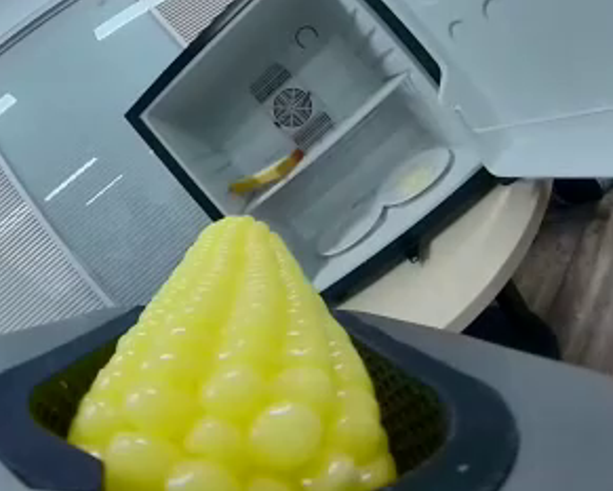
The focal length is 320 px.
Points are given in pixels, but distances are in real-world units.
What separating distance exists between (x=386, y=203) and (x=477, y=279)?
8.50 inches

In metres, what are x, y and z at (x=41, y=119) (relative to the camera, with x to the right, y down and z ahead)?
(-1.282, -0.556, 1.120)

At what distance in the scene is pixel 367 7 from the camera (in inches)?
14.56

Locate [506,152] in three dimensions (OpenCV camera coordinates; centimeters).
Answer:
(24.8, -9.9, 36.0)

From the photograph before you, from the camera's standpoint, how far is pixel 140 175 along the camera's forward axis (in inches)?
52.33

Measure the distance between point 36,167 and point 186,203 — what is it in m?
0.769

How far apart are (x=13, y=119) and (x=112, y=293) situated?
3.348ft

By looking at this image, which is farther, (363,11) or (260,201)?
(260,201)

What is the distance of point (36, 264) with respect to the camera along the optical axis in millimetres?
1193

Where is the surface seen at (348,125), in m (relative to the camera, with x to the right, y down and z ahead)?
(0.072, -0.186, 0.485)

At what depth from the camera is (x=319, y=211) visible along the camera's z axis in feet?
2.289

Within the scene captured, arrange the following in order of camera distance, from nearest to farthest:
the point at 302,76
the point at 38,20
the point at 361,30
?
the point at 361,30, the point at 302,76, the point at 38,20

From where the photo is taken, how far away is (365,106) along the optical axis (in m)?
0.501

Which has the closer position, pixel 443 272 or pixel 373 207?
pixel 443 272

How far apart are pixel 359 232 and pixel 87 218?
1.298 m

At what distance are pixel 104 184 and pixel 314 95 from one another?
1.171m

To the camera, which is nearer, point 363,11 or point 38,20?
point 363,11

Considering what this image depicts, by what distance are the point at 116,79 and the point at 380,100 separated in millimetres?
1421

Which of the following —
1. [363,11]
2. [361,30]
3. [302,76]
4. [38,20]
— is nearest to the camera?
[363,11]

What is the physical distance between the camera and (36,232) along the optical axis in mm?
1176

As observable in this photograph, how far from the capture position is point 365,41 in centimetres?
46.7

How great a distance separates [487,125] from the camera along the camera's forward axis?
35.4cm

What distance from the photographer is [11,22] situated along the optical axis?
3.148 feet
